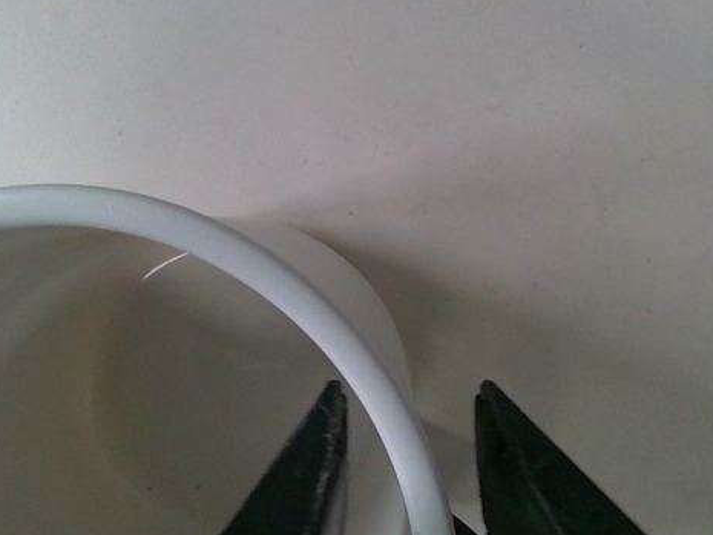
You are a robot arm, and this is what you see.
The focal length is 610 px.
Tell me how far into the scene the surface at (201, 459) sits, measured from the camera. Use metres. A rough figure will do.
0.16 metres
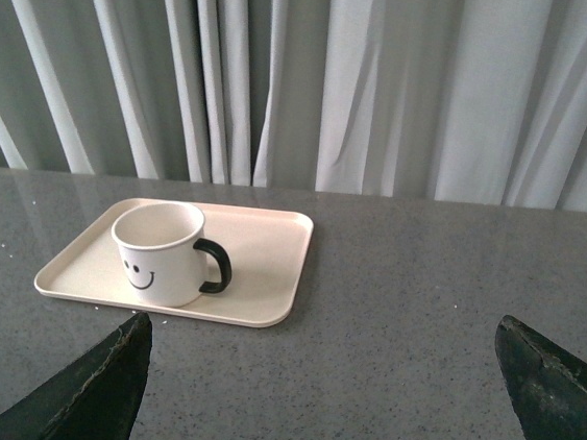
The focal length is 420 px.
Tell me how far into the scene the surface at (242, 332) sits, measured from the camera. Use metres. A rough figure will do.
0.42 metres
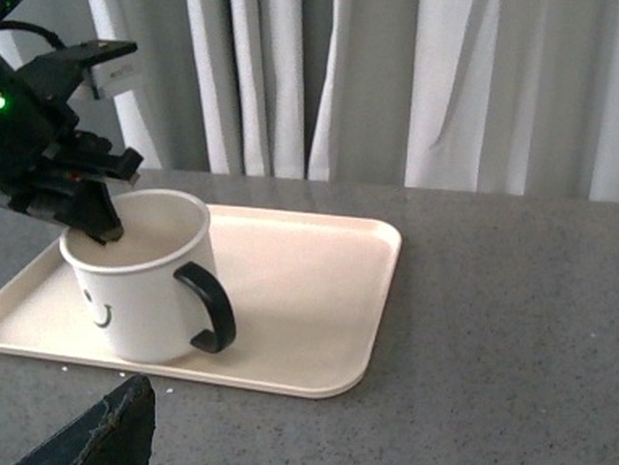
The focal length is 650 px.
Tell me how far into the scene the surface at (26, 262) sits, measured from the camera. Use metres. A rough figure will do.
0.60 metres
